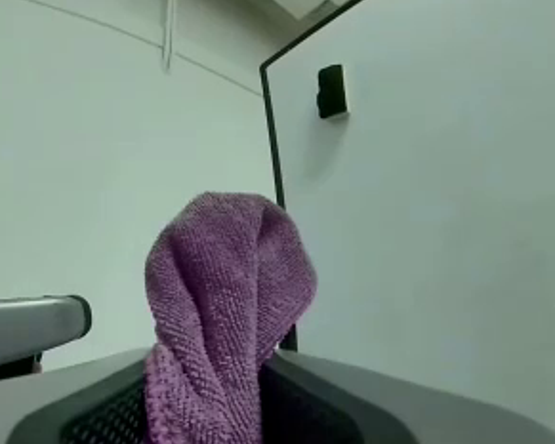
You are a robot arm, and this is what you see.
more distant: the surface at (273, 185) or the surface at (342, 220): surface at (273, 185)
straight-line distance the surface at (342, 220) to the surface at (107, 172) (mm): 670
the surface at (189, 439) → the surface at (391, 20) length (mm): 665
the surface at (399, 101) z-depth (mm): 473
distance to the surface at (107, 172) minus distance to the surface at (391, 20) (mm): 262
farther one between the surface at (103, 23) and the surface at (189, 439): surface at (103, 23)
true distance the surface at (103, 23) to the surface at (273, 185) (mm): 986
